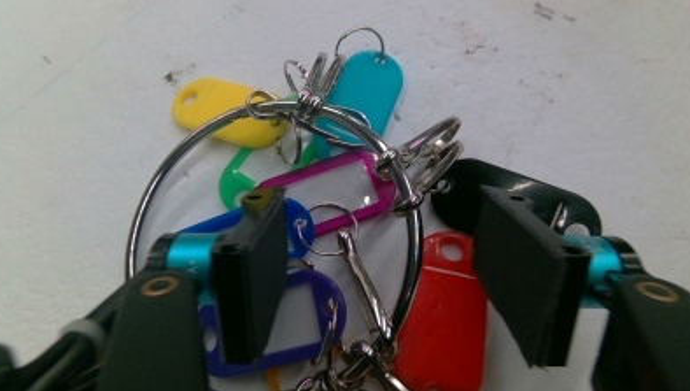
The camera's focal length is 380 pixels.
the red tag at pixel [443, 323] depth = 10 cm
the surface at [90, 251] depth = 12 cm
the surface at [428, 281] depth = 11 cm
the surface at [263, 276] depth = 7 cm
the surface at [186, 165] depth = 13 cm
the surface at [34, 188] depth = 13 cm
